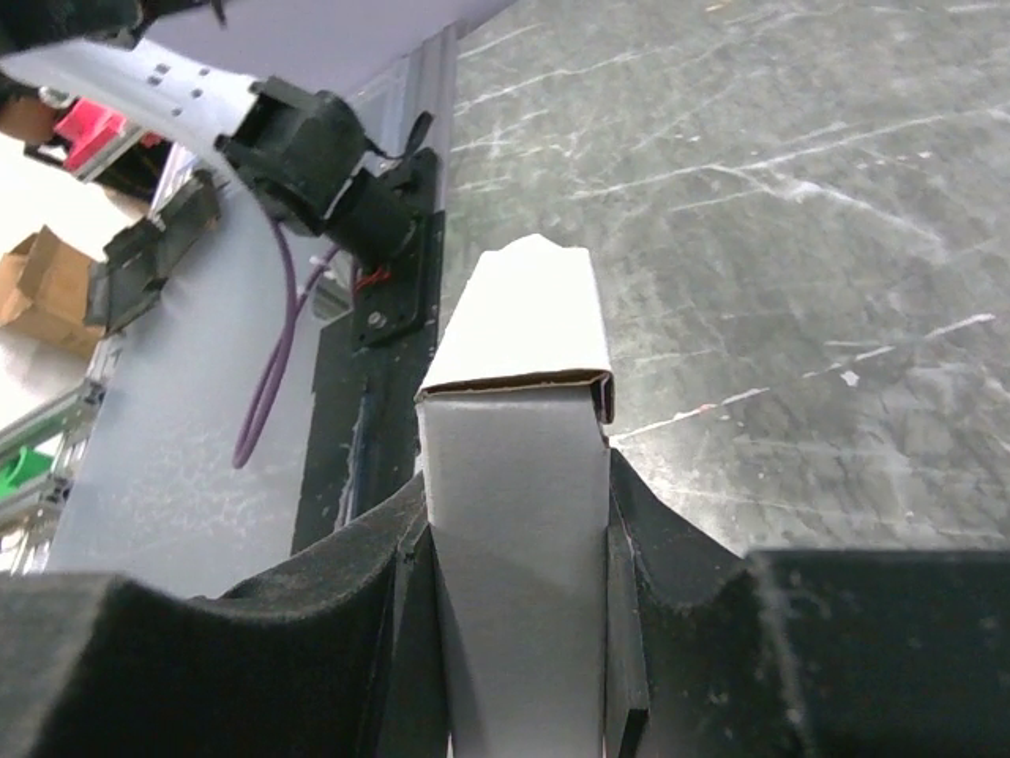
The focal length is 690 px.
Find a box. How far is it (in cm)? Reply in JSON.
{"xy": [35, 296], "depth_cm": 227.4}
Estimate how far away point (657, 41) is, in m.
0.51
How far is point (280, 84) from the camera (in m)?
0.46
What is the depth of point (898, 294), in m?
0.32
